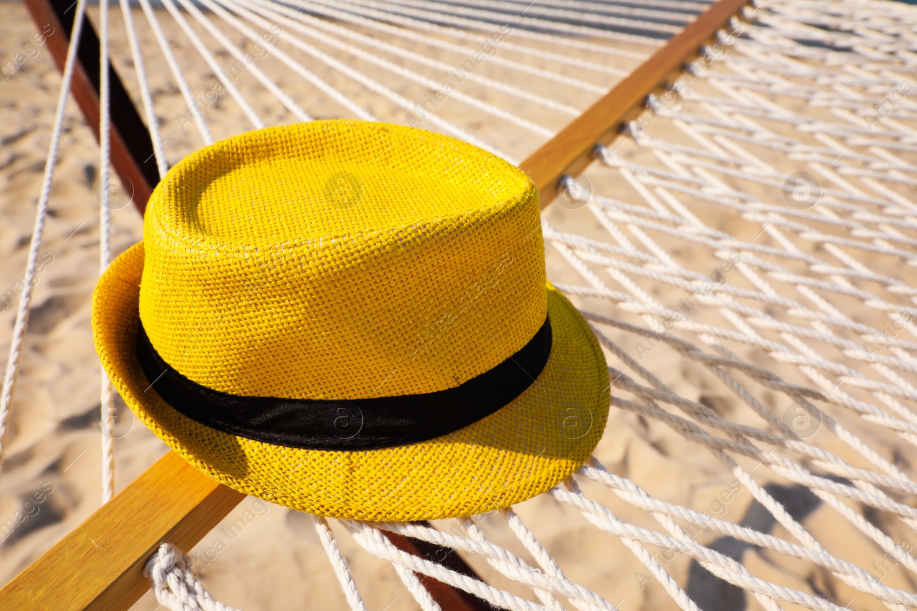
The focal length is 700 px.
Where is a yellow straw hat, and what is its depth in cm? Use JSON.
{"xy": [353, 326], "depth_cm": 32.6}
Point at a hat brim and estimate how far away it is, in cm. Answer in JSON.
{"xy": [394, 471], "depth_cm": 34.9}
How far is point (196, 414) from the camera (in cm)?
35.5
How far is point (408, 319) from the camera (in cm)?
33.4
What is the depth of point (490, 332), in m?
0.359
